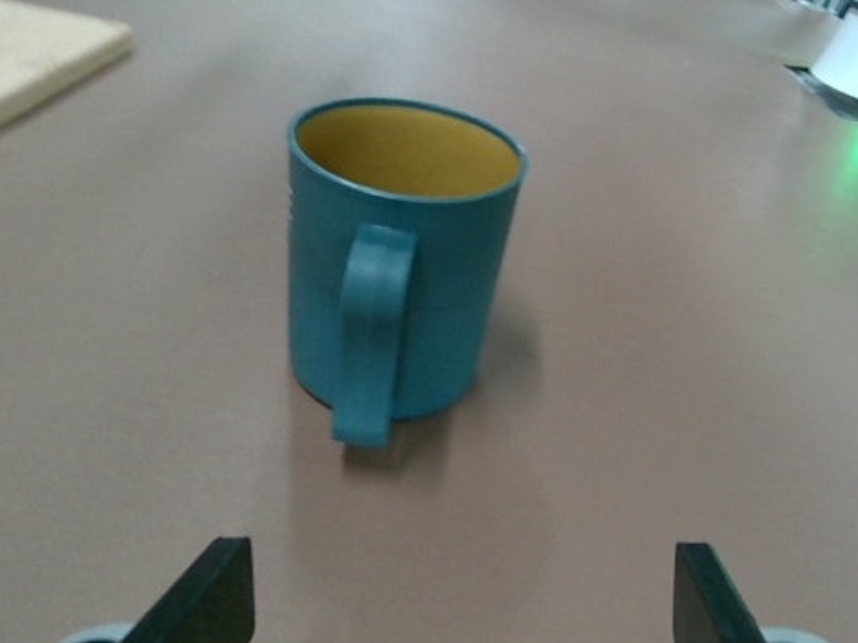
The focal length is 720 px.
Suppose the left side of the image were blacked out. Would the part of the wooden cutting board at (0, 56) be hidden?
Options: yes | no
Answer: yes
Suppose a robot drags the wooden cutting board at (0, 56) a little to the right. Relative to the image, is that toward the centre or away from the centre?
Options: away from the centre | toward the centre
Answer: toward the centre
